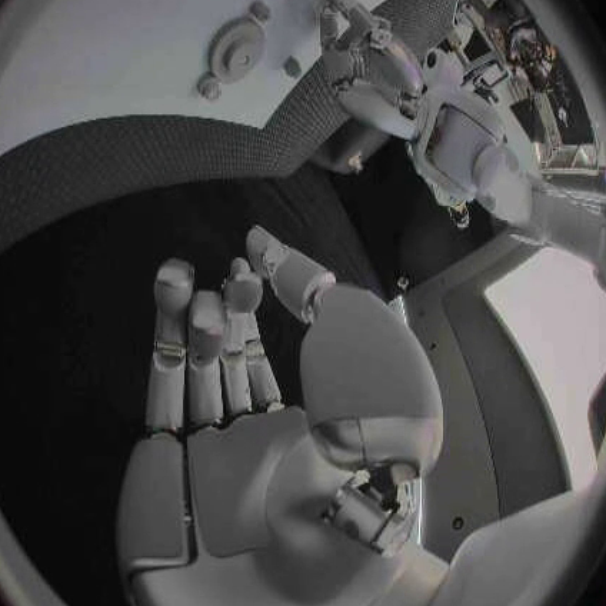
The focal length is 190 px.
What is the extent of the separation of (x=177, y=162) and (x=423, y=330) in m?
3.126

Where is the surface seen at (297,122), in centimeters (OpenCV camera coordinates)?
(-0.4, -32.1, 35.4)

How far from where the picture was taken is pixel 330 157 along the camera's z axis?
1.386 metres

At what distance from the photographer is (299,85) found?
242 mm

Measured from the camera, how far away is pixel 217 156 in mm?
270

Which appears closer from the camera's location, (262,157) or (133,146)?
(133,146)

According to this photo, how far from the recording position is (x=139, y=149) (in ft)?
0.437

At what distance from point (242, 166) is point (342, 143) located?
129.4 centimetres

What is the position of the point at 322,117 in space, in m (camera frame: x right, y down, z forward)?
(0.058, -0.382, 0.408)

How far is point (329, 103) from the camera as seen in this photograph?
358 millimetres

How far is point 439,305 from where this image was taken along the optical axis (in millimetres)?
2401

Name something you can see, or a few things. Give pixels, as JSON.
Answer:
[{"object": "board", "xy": [90, 57]}, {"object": "dark table", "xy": [90, 183]}]

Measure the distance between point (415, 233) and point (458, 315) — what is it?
1136 millimetres

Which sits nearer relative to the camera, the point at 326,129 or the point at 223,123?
the point at 223,123

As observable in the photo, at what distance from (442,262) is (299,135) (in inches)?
117.21

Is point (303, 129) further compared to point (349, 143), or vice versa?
point (349, 143)

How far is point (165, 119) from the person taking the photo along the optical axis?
13.2cm

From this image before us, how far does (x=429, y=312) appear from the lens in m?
2.544
